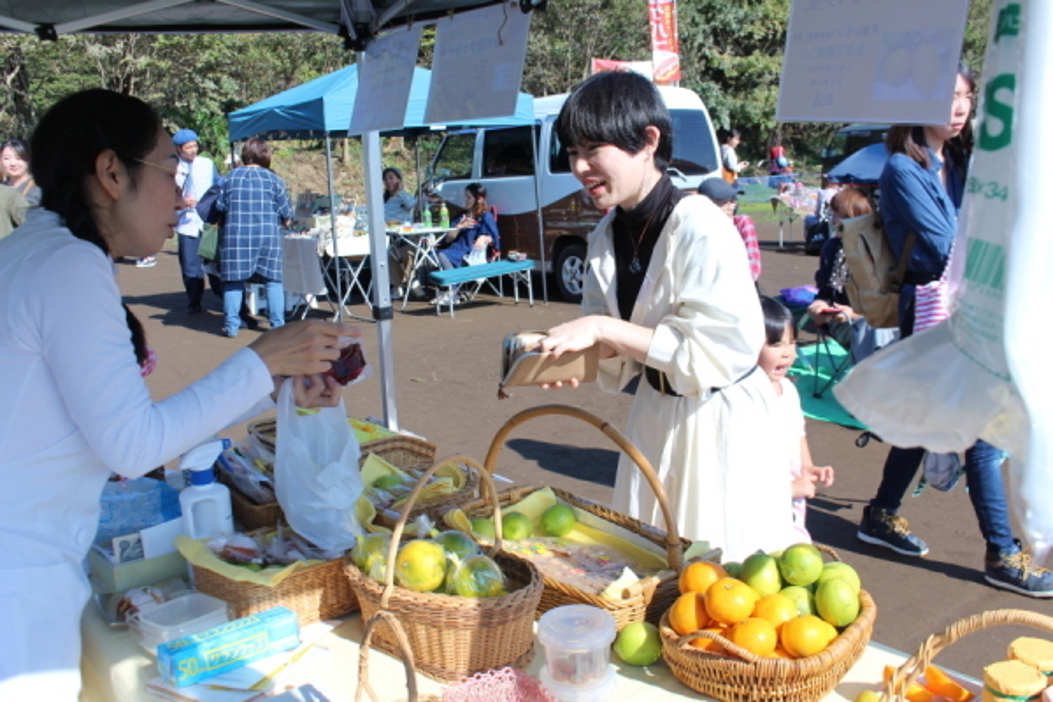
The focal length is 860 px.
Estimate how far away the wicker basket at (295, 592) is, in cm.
174.9
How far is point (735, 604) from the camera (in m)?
1.505
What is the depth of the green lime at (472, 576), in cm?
159.0
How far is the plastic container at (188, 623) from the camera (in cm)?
169.4
